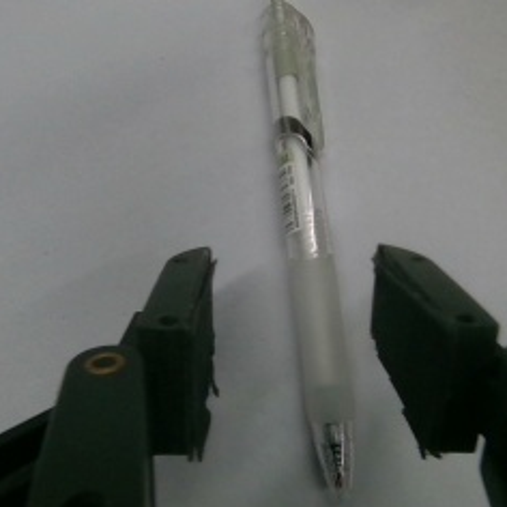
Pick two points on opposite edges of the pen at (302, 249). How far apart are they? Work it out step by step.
Real span ~ 1.1 cm
Edges: (286, 251), (329, 246)
Apparent span = sqrt((329 - 286)**2 + (251 - 246)**2) = 43 px
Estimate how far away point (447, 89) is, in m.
0.152
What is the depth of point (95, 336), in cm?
11.9
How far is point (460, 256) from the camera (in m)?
0.131
